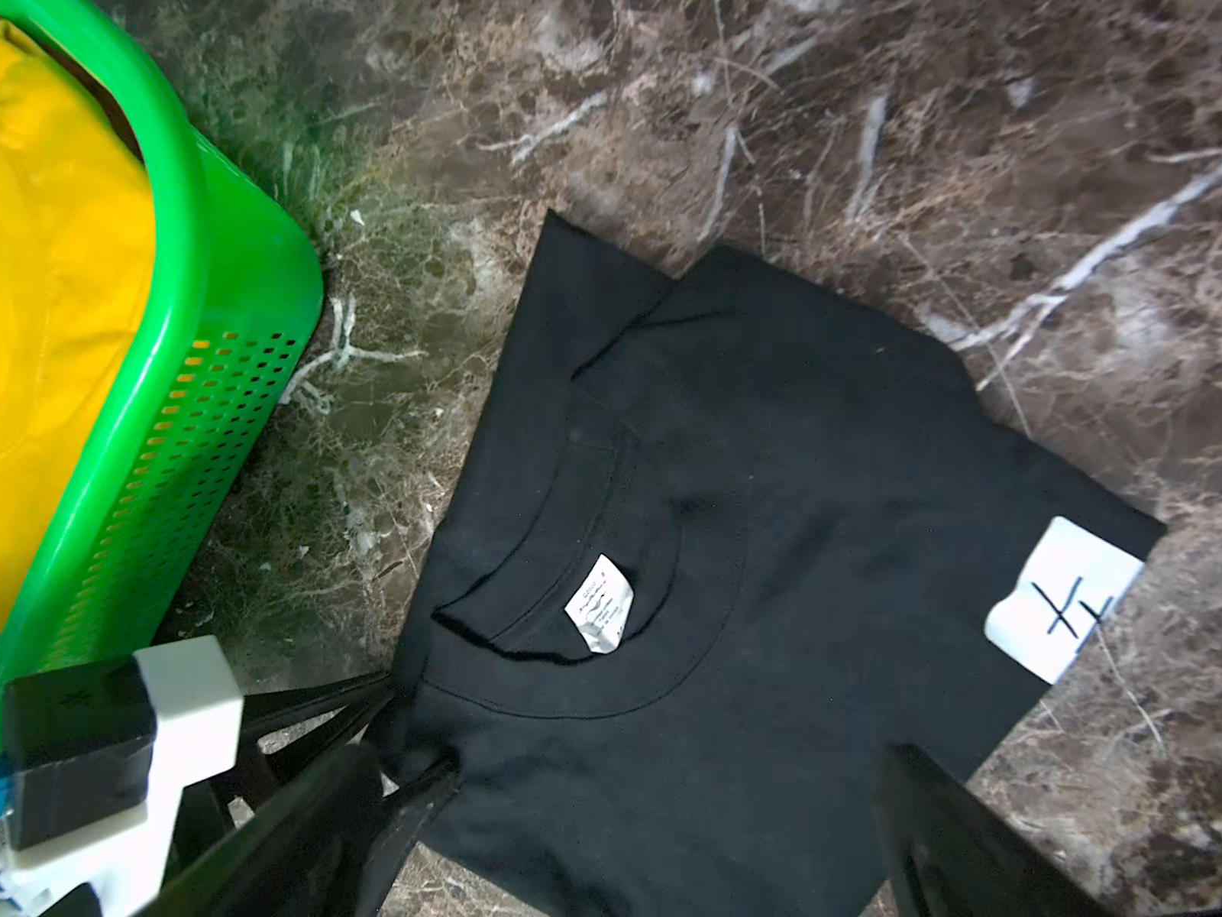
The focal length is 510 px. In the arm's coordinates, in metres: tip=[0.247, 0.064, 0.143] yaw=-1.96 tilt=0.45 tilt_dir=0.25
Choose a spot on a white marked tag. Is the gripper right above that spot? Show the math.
White marked tag: at (1058, 613)
Going straight down, the gripper lands at: (704, 570)
Error right in the picture: about 0.123 m
Error up in the picture: about -0.004 m
Picture right, in the arm's axes = (cos(yaw), sin(yaw)) = (cos(-1.96), sin(-1.96)) = (-0.379, -0.925)
Picture up, in the arm's axes = (-sin(yaw), cos(yaw)) = (0.925, -0.379)
Move = error right * picture right + error up * picture up = 0.123 * (-0.379, -0.925) + (-0.004) * (0.925, -0.379) = (-0.050, -0.112) m
Target = tip + move = (0.247, 0.064) + (-0.050, -0.112) = (0.197, -0.048) m
Length of the move = sqrt((-0.050)^2 + (-0.112)^2) = 0.123 m
Lined up (within 0.02 m)? 0.123 >= 0.02, so no
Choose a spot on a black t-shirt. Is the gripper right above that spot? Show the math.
Black t-shirt: at (764, 493)
Going straight down, the gripper lands at: (704, 570)
Error right in the picture: about 0.023 m
Error up in the picture: about 0.031 m
Picture right, in the arm's axes = (cos(yaw), sin(yaw)) = (cos(-1.96), sin(-1.96)) = (-0.379, -0.925)
Picture up, in the arm's axes = (-sin(yaw), cos(yaw)) = (0.925, -0.379)
Move = error right * picture right + error up * picture up = 0.023 * (-0.379, -0.925) + 0.031 * (0.925, -0.379) = (0.020, -0.033) m
Target = tip + move = (0.247, 0.064) + (0.020, -0.033) = (0.267, 0.031) m
Length of the move = sqrt(0.020^2 + (-0.033)^2) = 0.039 m
Lined up (within 0.02 m)? 0.039 >= 0.02, so no
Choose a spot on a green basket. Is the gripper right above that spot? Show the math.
Green basket: at (195, 260)
Going straight down, the gripper lands at: (704, 570)
Error right in the picture: about -0.148 m
Error up in the picture: about 0.103 m
Picture right, in the arm's axes = (cos(yaw), sin(yaw)) = (cos(-1.96), sin(-1.96)) = (-0.379, -0.925)
Picture up, in the arm's axes = (-sin(yaw), cos(yaw)) = (0.925, -0.379)
Move = error right * picture right + error up * picture up = -0.148 * (-0.379, -0.925) + 0.103 * (0.925, -0.379) = (0.151, 0.098) m
Target = tip + move = (0.247, 0.064) + (0.151, 0.098) = (0.398, 0.162) m
Length of the move = sqrt(0.151^2 + 0.098^2) = 0.180 m
Lined up (within 0.02 m)? 0.180 >= 0.02, so no
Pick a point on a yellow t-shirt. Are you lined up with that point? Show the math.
Yellow t-shirt: at (25, 260)
Going straight down, the gripper lands at: (704, 570)
Error right in the picture: about -0.305 m
Error up in the picture: about 0.124 m
Picture right, in the arm's axes = (cos(yaw), sin(yaw)) = (cos(-1.96), sin(-1.96)) = (-0.379, -0.925)
Picture up, in the arm's axes = (-sin(yaw), cos(yaw)) = (0.925, -0.379)
Move = error right * picture right + error up * picture up = -0.305 * (-0.379, -0.925) + 0.124 * (0.925, -0.379) = (0.230, 0.235) m
Target = tip + move = (0.247, 0.064) + (0.230, 0.235) = (0.477, 0.299) m
Length of the move = sqrt(0.230^2 + 0.235^2) = 0.329 m
Lined up (within 0.02 m)? 0.329 >= 0.02, so no
